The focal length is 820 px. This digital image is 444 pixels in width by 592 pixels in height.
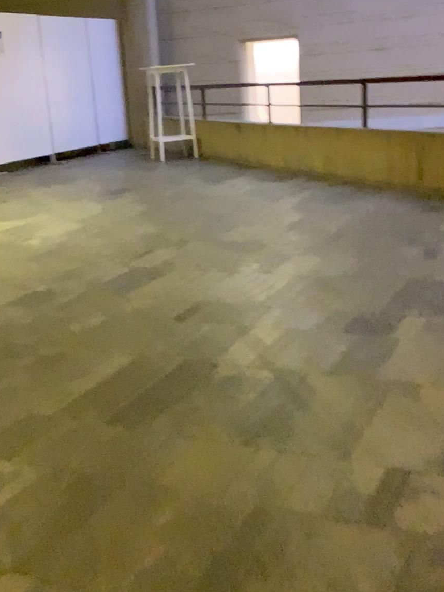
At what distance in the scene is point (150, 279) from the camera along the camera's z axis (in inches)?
170

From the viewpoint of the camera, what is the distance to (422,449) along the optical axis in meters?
2.32

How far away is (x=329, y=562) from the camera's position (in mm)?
1832

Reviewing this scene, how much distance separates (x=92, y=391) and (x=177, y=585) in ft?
3.97

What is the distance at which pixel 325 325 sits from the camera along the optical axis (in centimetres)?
344

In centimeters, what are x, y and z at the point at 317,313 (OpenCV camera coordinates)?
(41, 8, 359)

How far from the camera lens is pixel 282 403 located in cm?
271

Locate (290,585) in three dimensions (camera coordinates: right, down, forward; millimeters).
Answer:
(143, 607, 1759)

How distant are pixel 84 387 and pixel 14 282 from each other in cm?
169

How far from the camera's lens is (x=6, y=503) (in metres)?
2.16

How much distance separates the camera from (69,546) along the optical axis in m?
1.94

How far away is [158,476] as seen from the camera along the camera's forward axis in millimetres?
2261

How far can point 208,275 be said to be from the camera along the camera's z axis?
14.2 feet

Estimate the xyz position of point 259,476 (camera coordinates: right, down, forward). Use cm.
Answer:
(10, 48, 223)
